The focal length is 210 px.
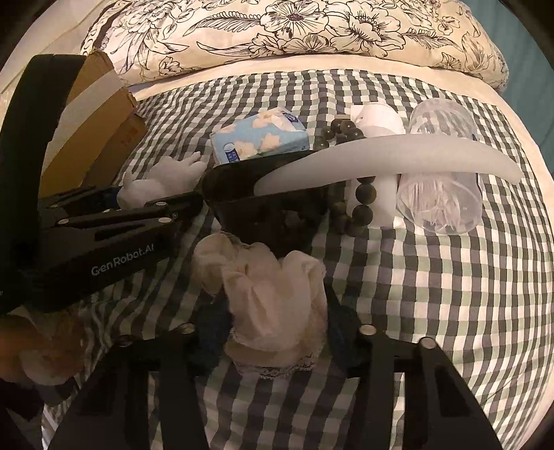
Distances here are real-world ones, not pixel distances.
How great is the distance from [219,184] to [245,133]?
71 mm

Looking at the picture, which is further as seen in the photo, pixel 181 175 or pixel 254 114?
pixel 254 114

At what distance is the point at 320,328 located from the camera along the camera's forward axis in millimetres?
91

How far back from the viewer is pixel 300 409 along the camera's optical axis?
8.5 cm

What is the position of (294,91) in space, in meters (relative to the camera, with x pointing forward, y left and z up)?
(0.212, -0.020, 0.153)

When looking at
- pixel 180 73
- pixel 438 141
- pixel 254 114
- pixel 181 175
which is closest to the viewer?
pixel 438 141

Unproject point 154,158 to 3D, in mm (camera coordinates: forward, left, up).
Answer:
(203, 136, 75)

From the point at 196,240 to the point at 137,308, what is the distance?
0.226 ft

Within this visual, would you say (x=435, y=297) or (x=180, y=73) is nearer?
(x=435, y=297)

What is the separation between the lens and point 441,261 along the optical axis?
4.35 inches

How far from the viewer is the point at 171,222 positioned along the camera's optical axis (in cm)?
9.4

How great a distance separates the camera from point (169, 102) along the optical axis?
264 mm

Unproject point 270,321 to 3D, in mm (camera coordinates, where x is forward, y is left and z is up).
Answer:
(88, 3, -42)

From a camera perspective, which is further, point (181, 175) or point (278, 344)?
point (181, 175)

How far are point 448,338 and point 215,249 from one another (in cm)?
15.5

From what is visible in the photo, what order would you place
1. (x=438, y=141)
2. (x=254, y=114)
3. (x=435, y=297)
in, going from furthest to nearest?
(x=254, y=114) → (x=435, y=297) → (x=438, y=141)

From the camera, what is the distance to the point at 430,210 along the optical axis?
4.77 inches

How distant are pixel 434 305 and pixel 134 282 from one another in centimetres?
21.4

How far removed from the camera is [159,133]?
0.741 feet

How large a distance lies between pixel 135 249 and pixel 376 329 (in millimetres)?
107

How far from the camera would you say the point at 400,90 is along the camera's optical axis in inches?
7.08

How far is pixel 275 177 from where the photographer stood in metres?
0.117

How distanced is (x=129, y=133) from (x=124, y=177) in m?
0.141
